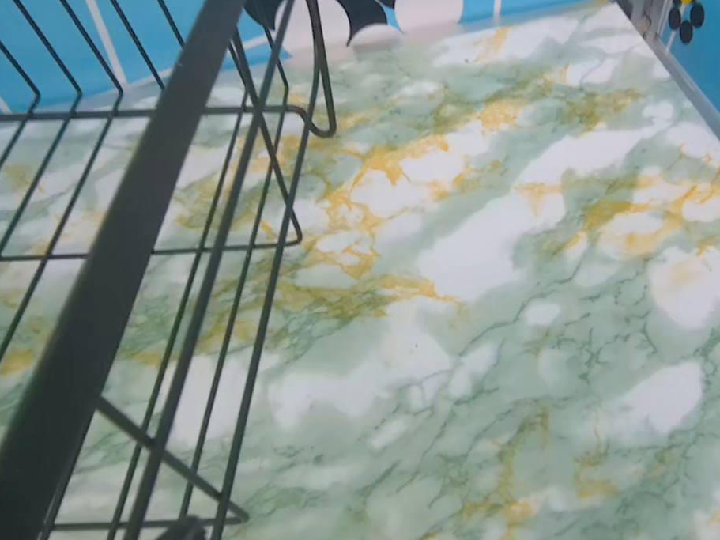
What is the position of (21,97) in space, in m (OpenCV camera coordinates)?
(-0.243, -0.120, 0.436)

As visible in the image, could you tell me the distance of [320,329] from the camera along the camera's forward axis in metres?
0.273

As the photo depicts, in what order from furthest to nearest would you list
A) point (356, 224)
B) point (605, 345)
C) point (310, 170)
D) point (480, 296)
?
1. point (310, 170)
2. point (356, 224)
3. point (480, 296)
4. point (605, 345)

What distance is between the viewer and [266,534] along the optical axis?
227mm

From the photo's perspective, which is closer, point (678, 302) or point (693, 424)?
point (693, 424)

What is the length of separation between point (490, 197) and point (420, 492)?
157 millimetres

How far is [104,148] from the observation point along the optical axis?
0.370 meters

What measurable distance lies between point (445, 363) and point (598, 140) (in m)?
0.173

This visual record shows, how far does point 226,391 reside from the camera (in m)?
0.263

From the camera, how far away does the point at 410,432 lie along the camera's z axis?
0.781 ft

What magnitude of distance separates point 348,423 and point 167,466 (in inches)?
3.06

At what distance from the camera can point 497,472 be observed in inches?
8.75

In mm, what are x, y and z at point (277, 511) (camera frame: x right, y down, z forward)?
(-31, 92, 231)

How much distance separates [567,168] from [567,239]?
5.2cm

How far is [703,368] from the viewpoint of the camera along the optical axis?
0.229 m

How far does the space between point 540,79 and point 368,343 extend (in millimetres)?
217

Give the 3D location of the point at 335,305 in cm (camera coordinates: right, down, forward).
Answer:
(-0.9, 1.7, 27.9)

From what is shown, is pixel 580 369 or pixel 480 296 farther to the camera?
pixel 480 296

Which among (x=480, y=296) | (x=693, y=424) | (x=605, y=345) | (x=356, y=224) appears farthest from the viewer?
(x=356, y=224)

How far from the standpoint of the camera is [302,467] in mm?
239

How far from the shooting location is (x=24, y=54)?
0.416 metres

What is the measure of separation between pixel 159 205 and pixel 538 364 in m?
0.180

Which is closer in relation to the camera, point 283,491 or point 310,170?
point 283,491
